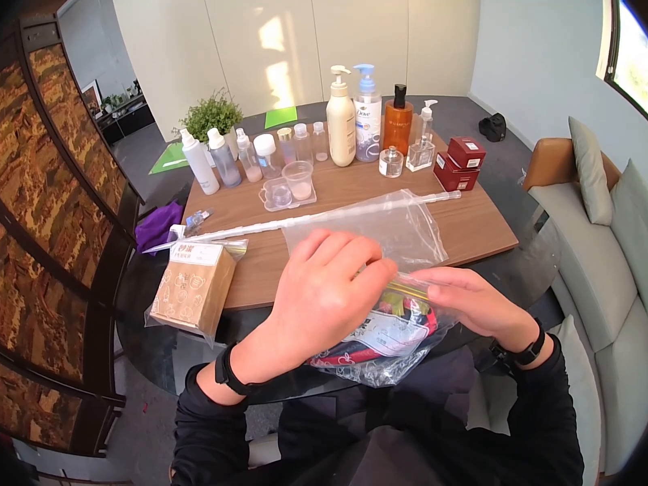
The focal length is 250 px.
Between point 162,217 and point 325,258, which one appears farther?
point 162,217

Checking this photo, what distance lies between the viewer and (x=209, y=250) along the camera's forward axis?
1.333ft

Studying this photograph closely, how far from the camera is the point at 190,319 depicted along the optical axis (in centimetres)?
33.1

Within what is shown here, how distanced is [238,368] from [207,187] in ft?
1.574

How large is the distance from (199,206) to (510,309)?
0.635 m

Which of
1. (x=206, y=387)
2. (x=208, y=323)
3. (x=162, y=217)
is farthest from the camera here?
(x=162, y=217)

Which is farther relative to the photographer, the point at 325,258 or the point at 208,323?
the point at 208,323

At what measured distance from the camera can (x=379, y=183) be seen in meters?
0.545

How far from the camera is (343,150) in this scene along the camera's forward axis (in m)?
0.543

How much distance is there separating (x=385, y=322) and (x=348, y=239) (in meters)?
0.102

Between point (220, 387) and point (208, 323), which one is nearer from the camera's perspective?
point (220, 387)

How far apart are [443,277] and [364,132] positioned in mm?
408

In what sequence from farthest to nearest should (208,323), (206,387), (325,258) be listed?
(208,323) > (206,387) > (325,258)

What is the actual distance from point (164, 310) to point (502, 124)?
2416 mm

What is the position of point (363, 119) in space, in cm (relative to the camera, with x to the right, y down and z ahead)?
(8.7, -27.0, 49.4)

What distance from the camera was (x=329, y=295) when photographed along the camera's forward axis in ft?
0.571

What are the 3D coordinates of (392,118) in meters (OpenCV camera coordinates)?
(0.162, -0.290, 0.518)

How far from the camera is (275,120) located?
2097mm

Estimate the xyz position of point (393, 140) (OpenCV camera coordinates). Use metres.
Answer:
(0.173, -0.254, 0.564)

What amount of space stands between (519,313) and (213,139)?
2.015 feet

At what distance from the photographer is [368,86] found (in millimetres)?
446

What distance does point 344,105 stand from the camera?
1.499 ft

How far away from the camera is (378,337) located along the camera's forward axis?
0.242m
